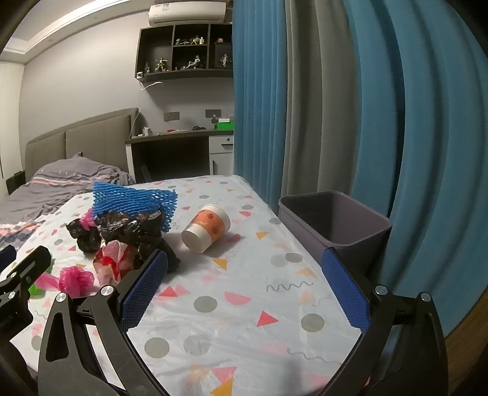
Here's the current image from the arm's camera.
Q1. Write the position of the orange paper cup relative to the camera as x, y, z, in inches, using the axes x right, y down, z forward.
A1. (-2.4, 1.6, 13.6)

